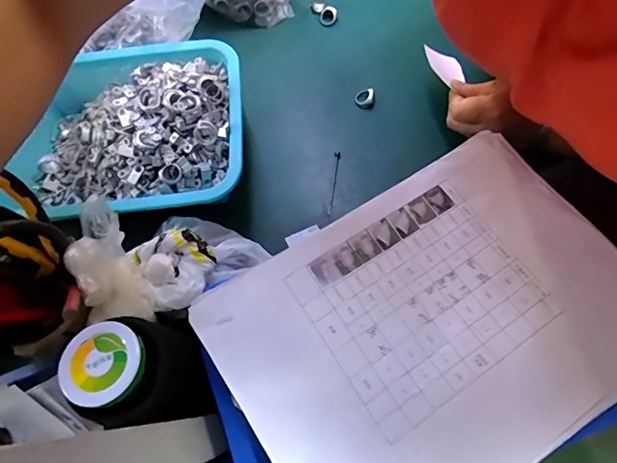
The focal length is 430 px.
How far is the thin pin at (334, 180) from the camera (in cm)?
47.5
